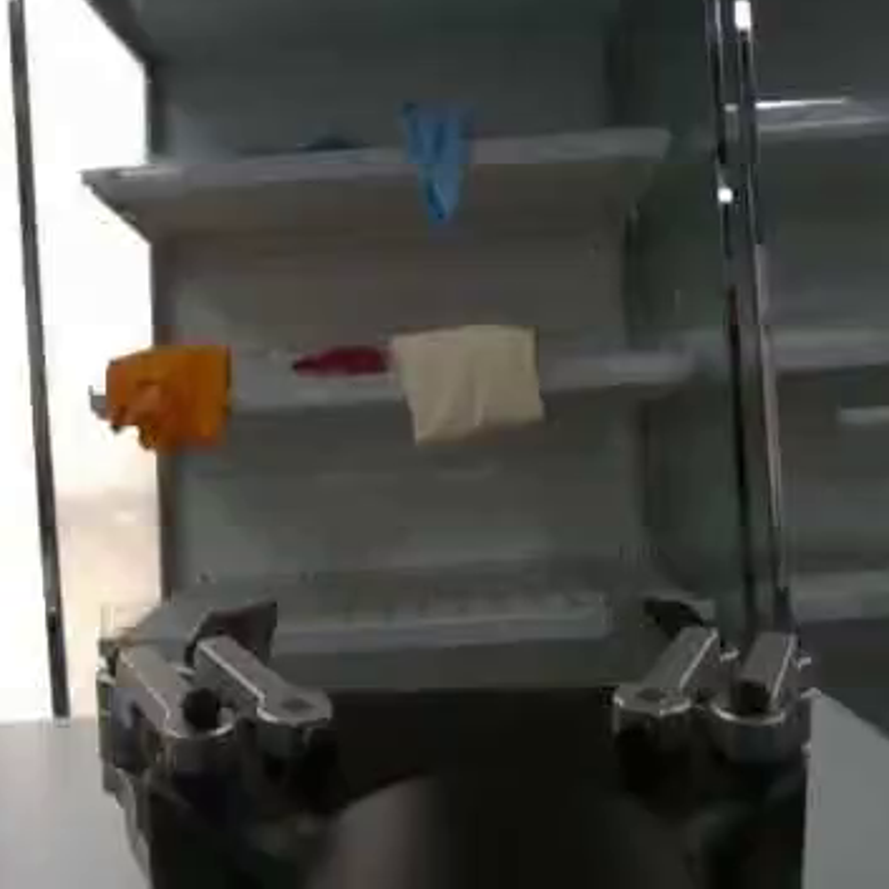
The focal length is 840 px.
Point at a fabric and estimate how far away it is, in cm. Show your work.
Location: (464, 368)
Endpoints: (404, 391), (534, 372)
Size in the image = √((534 − 404)² + (391 − 372)²) = 131 px
Physical size ≈ 18.8 cm
Depth = focal length × physical size ÷ size in the image = 840 × 18.8 ÷ 131 = 120.5 cm
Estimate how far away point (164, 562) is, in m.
1.580
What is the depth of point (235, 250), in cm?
161.2
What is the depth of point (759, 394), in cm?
109.0
